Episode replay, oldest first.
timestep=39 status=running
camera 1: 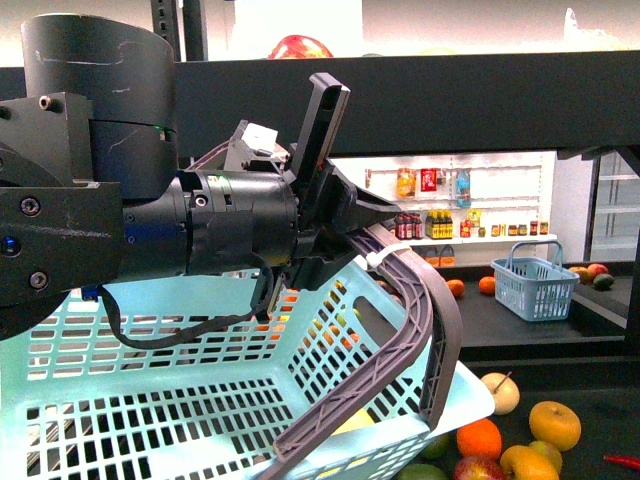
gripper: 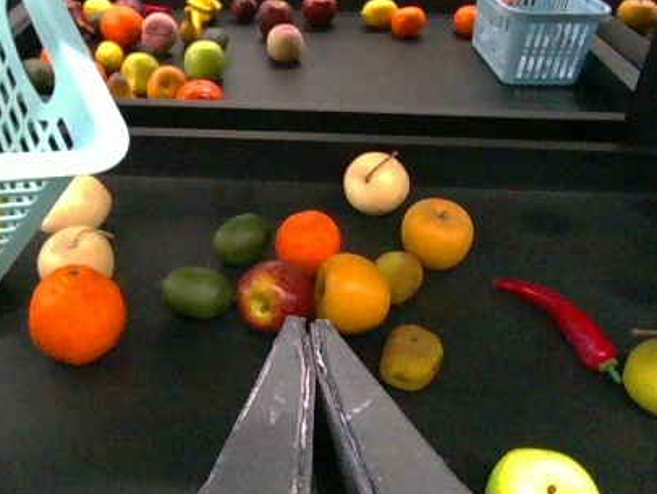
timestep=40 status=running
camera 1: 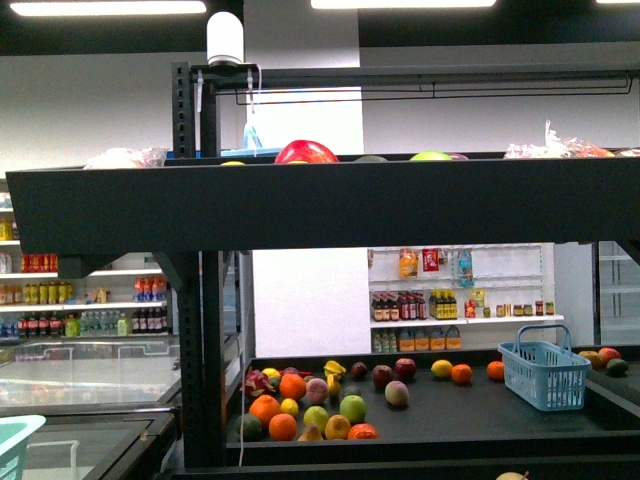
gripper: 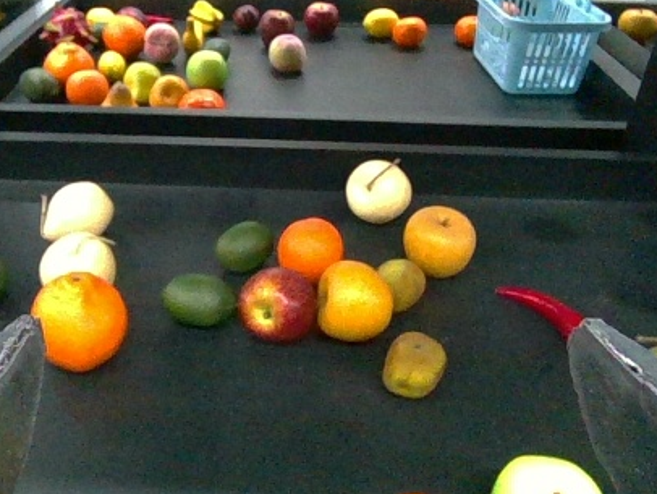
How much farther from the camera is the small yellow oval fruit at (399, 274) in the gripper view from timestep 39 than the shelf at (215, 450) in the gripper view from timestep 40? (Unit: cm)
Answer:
15.4 centimetres
